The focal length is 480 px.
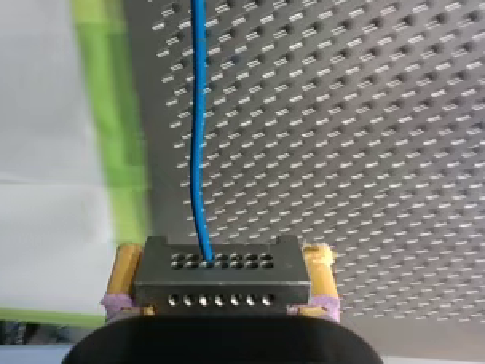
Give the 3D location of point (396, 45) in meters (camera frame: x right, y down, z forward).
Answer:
(0.104, -0.093, 0.336)

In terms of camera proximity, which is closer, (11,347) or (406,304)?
(406,304)

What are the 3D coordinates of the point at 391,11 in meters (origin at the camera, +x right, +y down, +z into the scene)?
(0.098, -0.112, 0.326)

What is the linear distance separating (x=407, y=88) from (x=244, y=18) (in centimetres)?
12.6

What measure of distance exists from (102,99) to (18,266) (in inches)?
9.64

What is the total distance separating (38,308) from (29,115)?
256mm

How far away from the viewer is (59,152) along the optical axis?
0.418 m

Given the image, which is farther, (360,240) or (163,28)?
(360,240)

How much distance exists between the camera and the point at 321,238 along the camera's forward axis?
443mm

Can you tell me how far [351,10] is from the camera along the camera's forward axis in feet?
1.081

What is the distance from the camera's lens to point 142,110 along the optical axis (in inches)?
15.30

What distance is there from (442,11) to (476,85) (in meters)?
0.060

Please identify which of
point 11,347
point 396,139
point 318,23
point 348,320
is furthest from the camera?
point 11,347

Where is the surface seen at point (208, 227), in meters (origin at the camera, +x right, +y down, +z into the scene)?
(-0.033, 0.044, 0.456)

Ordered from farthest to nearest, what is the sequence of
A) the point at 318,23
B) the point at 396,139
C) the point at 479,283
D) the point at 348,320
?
the point at 348,320, the point at 479,283, the point at 396,139, the point at 318,23

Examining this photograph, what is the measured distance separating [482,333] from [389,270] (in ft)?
0.366

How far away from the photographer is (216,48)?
1.169 feet

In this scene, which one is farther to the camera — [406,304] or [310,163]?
[406,304]

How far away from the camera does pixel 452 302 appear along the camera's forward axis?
0.442 meters

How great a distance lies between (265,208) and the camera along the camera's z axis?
43.4cm

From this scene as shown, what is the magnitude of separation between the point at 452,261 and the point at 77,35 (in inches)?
14.00

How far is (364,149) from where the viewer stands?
0.386 meters

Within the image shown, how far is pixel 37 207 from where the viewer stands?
45.8cm
